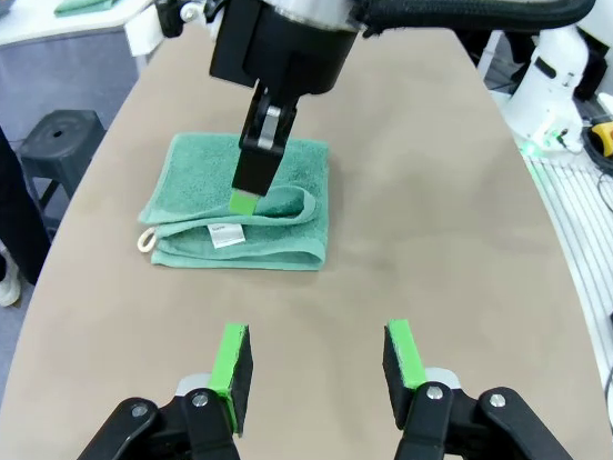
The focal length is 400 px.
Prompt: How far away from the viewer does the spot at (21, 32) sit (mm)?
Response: Approximately 725 mm.

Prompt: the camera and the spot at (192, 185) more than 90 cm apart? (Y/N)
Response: N

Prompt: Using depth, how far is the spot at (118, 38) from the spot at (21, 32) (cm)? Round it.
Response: About 206 cm apart.

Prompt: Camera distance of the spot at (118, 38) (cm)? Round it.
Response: I'd say 246 cm.

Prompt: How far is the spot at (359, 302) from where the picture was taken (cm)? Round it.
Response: Roughly 37 cm from the viewpoint.

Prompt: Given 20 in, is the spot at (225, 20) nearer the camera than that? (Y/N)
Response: Y

